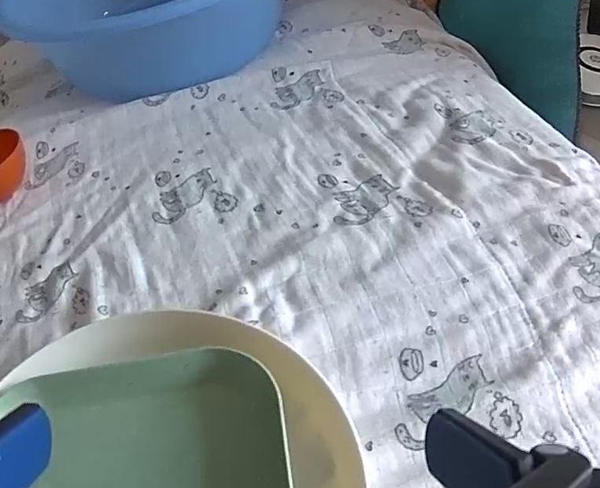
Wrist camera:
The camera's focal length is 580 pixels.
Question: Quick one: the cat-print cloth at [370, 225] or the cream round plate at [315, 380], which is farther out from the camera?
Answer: the cat-print cloth

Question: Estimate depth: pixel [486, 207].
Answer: 12.1 inches

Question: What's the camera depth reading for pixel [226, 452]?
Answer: 8.6 inches

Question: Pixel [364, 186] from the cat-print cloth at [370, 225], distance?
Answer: 1.4 inches

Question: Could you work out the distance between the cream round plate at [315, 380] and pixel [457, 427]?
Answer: 4.5 inches

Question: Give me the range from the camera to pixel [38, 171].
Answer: 16.2 inches

